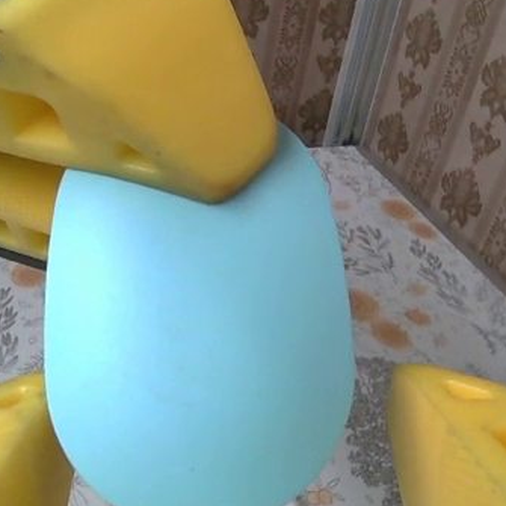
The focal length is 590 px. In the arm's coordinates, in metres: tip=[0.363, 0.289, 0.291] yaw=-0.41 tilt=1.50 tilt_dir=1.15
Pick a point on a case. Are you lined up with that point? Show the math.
Case: at (194, 352)
Spot straight below the gripper: (235, 394)
Offset right in the picture ≈ -0.010 m
Offset up in the picture ≈ -0.013 m (measured parallel to the ground, though from here the point appears above the landing spot)
Picture right, in the arm's axes = (cos(yaw), sin(yaw)) = (cos(-0.41), sin(-0.41)) = (0.917, -0.399)
Picture up, in the arm's axes = (-sin(yaw), cos(yaw)) = (0.399, 0.917)
Move = offset right × picture right + offset up × picture up = -0.010 × (0.917, -0.399) + (-0.013) × (0.399, 0.917) = (-0.014, -0.008) m
New position = tip + move = (0.363, 0.289) + (-0.014, -0.008) = (0.349, 0.281) m
Length of the move = √((-0.014)² + (-0.008)²) = 0.016 m
Lined up (within 0.02 m)? 0.016 < 0.02, so yes
